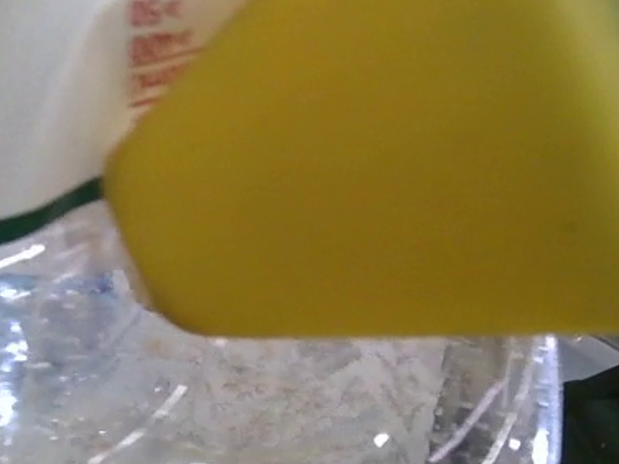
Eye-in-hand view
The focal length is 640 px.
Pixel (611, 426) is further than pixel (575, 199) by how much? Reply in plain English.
Behind pixel (575, 199), at a greater camera distance, sits pixel (611, 426), by 10.6 inches.
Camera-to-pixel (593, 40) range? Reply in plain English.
The distance between the lens and pixel (593, 40) is 1.4 inches.
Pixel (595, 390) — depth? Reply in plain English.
The scene depth at pixel (595, 390) is 12.6 inches.
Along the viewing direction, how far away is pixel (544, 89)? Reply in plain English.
In this image, the depth of pixel (544, 89) is roughly 1.4 inches.
